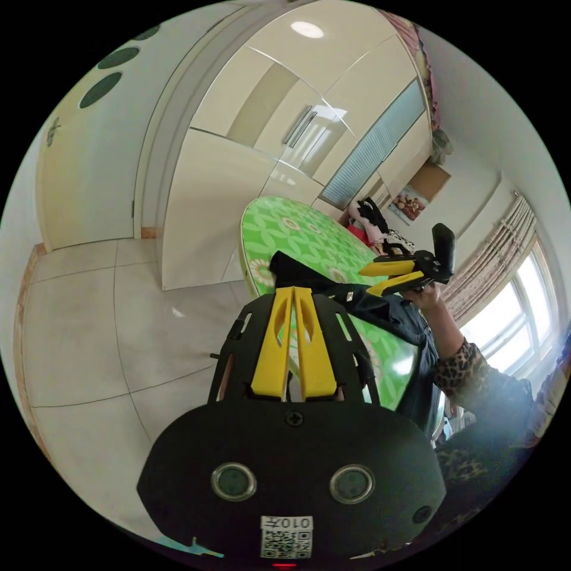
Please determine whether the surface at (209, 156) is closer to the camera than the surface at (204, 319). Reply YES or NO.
YES.
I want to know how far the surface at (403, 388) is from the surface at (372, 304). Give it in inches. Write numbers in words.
Seven inches.
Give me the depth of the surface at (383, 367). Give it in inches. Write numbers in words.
Ten inches.
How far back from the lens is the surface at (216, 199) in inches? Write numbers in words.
Twenty-four inches.
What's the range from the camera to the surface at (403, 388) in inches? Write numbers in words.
Ten inches.
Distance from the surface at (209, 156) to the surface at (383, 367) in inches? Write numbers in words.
Thirty-one inches.
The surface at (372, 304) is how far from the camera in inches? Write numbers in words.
Thirteen inches.
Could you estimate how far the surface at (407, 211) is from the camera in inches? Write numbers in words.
Seventy inches.
